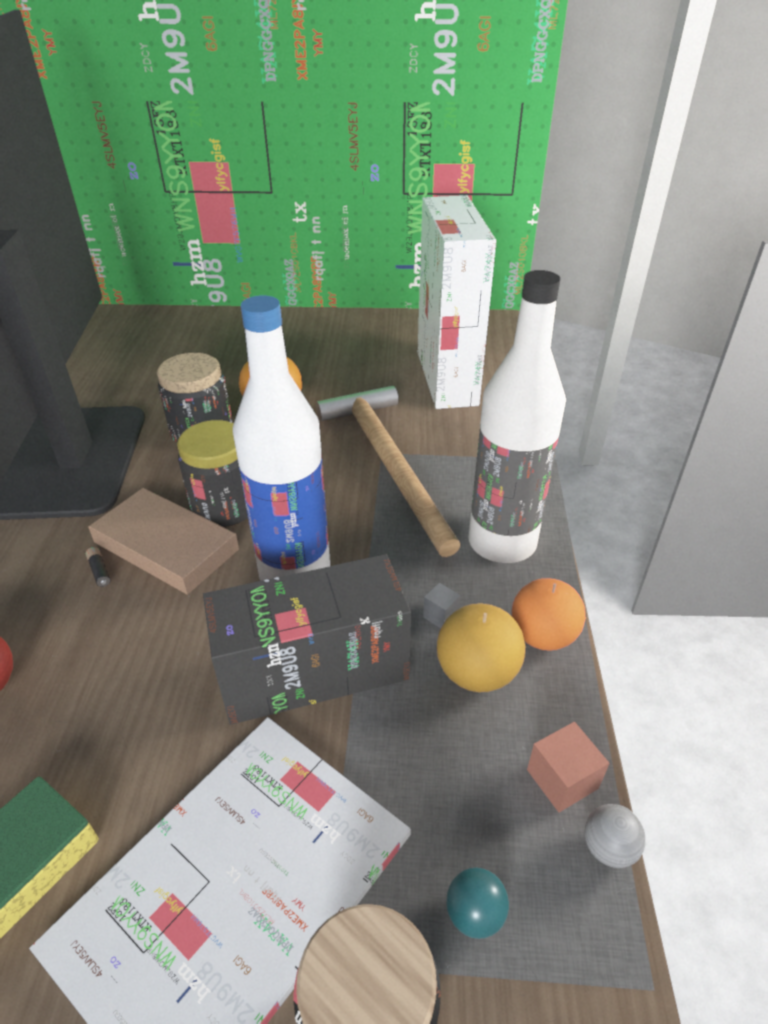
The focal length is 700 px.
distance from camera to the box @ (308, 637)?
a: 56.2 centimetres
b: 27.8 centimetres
a
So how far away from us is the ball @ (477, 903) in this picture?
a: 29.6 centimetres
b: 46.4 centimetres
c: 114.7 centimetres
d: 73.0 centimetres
b
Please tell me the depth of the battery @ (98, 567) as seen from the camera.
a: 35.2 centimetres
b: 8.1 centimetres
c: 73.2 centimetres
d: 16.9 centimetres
c
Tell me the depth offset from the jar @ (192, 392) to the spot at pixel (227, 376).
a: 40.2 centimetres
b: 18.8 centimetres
b
